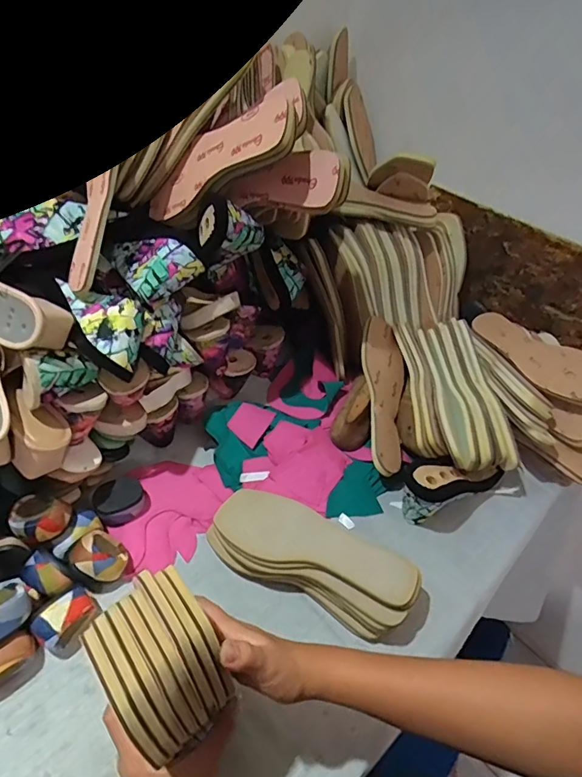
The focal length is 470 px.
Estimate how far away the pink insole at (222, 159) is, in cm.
54.4
